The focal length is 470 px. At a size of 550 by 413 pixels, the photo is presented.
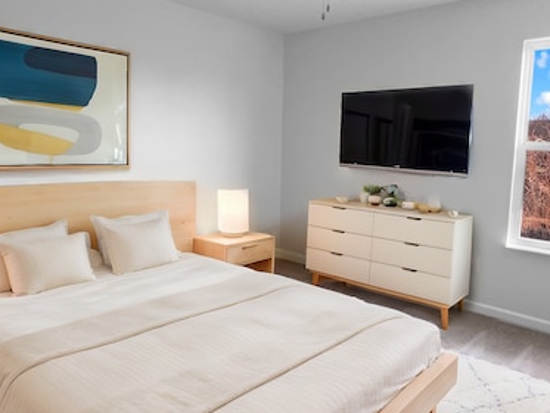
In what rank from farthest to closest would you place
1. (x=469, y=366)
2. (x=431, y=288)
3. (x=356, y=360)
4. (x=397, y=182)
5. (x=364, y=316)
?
(x=397, y=182) > (x=431, y=288) > (x=469, y=366) > (x=364, y=316) > (x=356, y=360)

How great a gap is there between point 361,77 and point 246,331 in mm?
3163

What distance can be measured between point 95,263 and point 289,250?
2545 millimetres

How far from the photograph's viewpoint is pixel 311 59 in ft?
16.5

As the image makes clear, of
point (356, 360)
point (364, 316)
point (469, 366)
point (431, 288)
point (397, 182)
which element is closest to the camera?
point (356, 360)

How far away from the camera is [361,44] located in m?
4.62

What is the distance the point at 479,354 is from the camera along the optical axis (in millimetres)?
3292

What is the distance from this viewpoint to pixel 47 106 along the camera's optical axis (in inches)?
130

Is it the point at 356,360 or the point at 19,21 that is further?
the point at 19,21

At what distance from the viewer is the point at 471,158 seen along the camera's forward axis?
13.1ft

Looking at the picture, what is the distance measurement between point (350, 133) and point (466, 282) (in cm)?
177

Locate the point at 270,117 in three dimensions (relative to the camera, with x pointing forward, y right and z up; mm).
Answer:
(5182, -53, 961)

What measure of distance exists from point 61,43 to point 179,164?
1.35m

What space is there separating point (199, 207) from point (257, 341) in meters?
2.50

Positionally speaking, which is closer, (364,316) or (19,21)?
(364,316)

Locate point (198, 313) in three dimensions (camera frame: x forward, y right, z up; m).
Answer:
(2.49, -0.41, -0.57)

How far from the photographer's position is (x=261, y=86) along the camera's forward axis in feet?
16.5

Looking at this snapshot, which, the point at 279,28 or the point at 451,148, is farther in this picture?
the point at 279,28

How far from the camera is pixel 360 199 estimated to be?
4.60 meters

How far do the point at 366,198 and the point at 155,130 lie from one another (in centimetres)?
200

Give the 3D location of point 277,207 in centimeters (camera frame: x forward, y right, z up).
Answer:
(543, 3, -2)

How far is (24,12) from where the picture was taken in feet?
10.4

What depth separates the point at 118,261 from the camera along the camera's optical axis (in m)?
3.27
